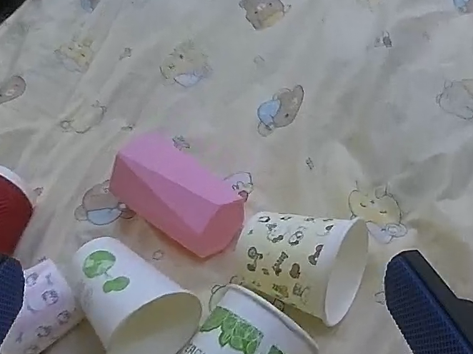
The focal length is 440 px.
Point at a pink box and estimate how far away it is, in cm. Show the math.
Position in the image: (156, 179)
Edge pixels: (152, 225), (200, 164)
Size in pixels = √((200 − 152)² + (225 − 164)²) = 78 px
True size ≈ 5.7 cm
Depth = focal length × true size ÷ size in pixels = 440 × 5.7 ÷ 78 = 32.2 cm
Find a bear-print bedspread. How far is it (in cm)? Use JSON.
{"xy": [454, 41], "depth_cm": 37.8}
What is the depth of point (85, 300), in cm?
26.4
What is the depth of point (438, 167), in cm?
30.2
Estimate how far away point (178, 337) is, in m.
0.272
